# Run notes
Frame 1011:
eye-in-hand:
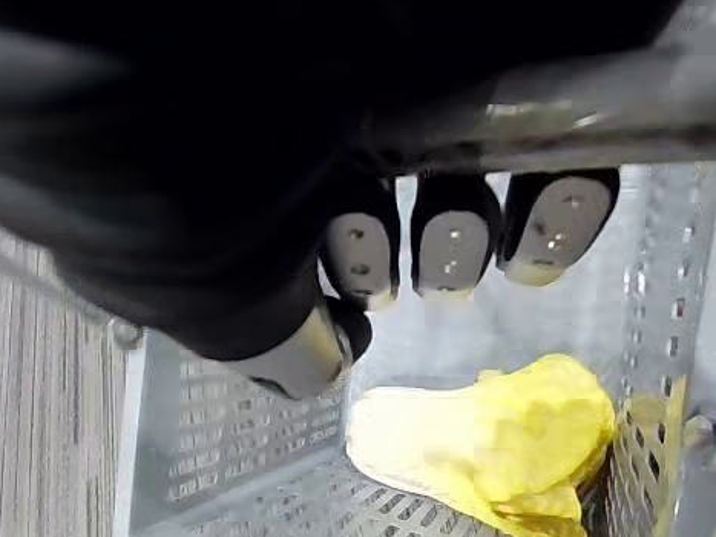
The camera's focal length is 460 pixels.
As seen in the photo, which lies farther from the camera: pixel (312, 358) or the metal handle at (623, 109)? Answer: pixel (312, 358)
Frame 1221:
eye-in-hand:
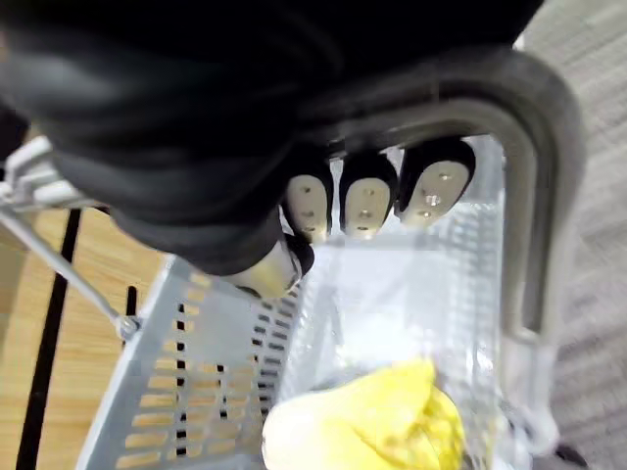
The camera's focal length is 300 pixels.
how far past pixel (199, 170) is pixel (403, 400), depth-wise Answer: around 7.3 inches
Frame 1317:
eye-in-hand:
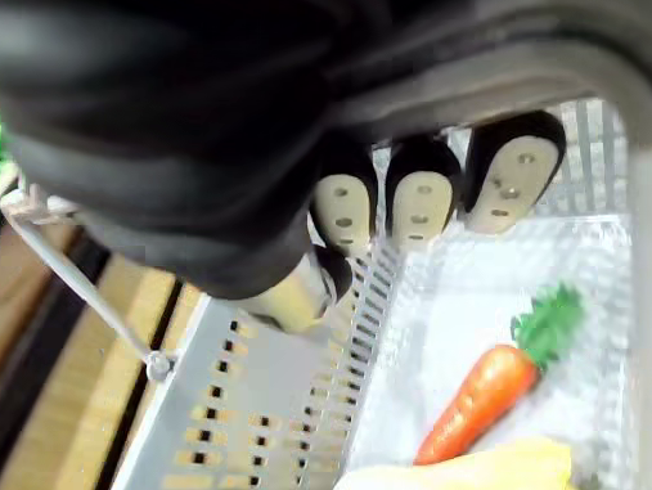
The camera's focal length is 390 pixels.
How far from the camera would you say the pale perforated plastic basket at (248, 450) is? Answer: around 10.0 inches
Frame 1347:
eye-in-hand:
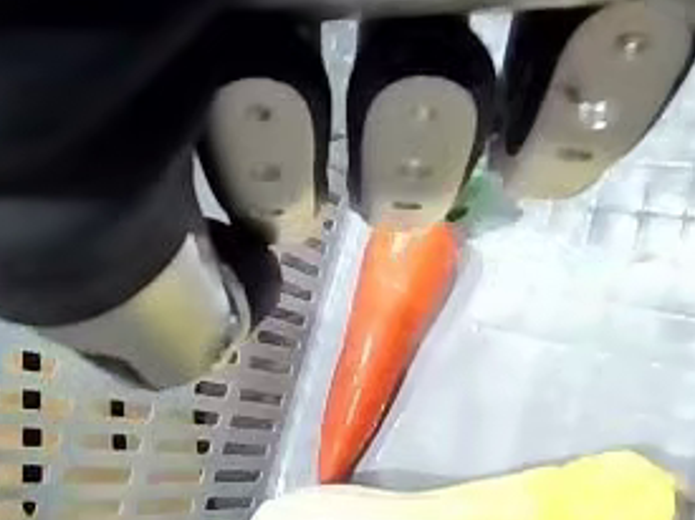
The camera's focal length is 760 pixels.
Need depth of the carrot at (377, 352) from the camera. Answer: around 14.3 inches
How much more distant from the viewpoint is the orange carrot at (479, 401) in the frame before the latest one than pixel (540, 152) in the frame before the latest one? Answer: around 7.7 inches
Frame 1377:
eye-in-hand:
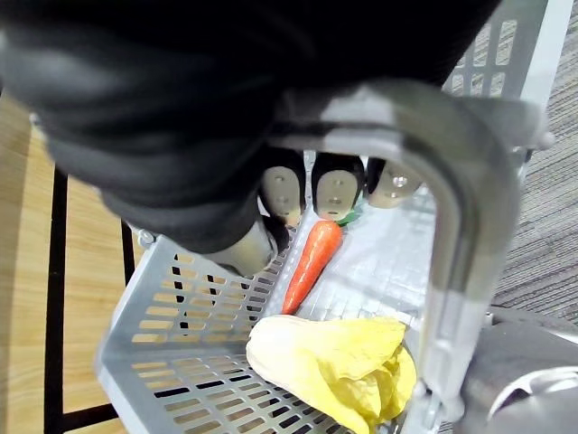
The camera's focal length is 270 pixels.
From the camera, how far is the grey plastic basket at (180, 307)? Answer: around 11.2 inches
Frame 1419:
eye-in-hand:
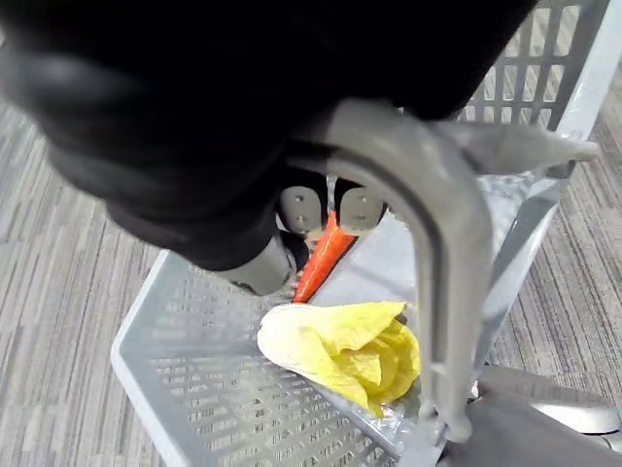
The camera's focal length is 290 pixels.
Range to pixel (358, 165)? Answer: around 2.6 inches
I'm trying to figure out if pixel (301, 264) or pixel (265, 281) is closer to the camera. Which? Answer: pixel (265, 281)
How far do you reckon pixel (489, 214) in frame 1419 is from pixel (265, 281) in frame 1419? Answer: around 2.7 inches
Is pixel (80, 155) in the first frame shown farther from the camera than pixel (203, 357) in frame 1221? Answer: no
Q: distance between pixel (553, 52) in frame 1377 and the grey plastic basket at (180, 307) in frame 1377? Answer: around 13.2 inches
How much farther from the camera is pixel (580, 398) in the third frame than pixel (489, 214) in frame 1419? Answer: 7.8 inches
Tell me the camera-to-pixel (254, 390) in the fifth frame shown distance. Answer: around 10.7 inches
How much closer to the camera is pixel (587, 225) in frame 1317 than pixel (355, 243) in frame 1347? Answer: 3.3 inches
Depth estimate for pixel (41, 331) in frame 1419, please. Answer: around 35.3 inches
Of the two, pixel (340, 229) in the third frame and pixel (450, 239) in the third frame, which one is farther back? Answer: pixel (450, 239) in the third frame
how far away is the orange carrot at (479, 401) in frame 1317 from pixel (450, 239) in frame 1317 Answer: around 6.2 inches
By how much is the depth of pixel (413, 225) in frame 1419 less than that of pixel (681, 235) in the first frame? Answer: 3.9 inches
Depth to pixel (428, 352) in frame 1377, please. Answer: around 3.9 inches
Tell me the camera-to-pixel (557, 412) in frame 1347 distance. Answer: around 13.5 inches
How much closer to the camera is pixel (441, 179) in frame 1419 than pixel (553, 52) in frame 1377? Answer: 2.9 inches
